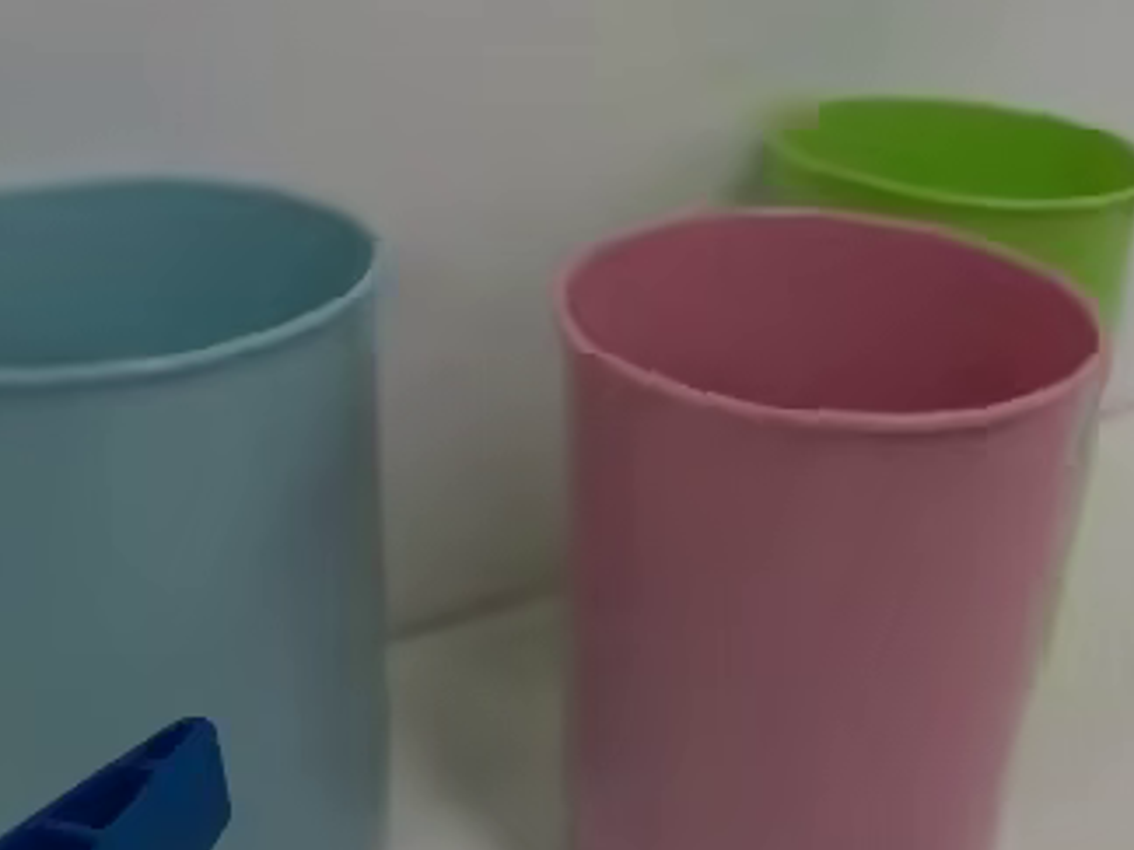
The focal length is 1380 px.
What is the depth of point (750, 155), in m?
0.624
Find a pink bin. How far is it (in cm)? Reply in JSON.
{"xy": [827, 617], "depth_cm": 36.6}
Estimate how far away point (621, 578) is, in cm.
38.4
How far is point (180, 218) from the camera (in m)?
0.476
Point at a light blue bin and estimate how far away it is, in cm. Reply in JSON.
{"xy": [145, 578], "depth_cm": 36.8}
